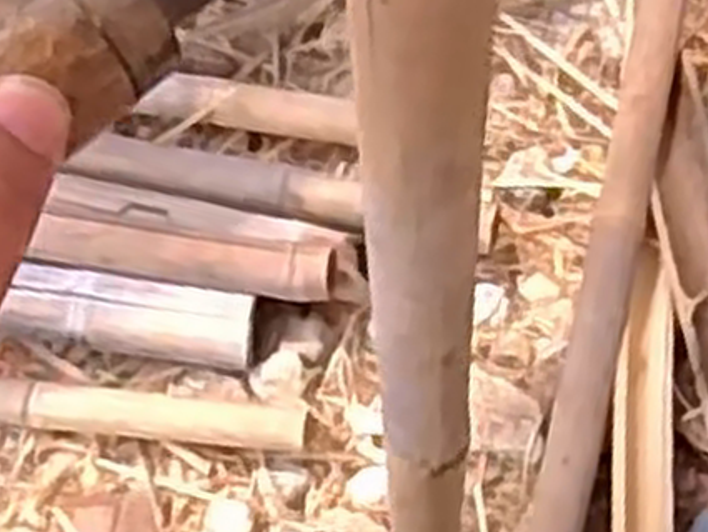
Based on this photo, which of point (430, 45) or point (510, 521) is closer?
point (430, 45)

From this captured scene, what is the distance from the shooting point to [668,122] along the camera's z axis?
1.115 meters

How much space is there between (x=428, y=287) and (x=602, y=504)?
533 mm

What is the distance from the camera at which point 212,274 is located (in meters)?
1.037

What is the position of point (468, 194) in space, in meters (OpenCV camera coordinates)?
(0.037, -0.023, 0.422)

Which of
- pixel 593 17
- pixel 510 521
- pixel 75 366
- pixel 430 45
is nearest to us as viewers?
pixel 430 45

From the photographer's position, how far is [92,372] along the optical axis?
1.063 metres

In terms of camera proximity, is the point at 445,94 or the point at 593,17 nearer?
the point at 445,94

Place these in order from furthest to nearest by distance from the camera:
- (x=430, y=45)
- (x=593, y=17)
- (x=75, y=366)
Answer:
(x=593, y=17), (x=75, y=366), (x=430, y=45)

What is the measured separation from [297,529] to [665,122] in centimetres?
45.8

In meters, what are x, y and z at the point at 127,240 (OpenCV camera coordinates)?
(-0.171, -0.019, 1.038)

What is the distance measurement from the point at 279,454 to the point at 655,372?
28.8 cm

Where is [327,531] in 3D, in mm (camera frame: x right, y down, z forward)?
(-19, 191, 962)

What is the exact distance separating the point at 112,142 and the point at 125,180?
0.038m

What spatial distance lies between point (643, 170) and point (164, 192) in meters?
0.391

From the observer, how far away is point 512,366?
1.044 metres

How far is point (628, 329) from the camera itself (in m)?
1.003

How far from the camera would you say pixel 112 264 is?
1.043 meters

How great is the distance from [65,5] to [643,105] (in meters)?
0.882

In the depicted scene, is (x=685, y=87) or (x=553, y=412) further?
(x=685, y=87)

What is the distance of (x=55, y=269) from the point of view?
103.6 cm

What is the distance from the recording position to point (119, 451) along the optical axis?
1016 mm

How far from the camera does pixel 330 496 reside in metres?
0.982
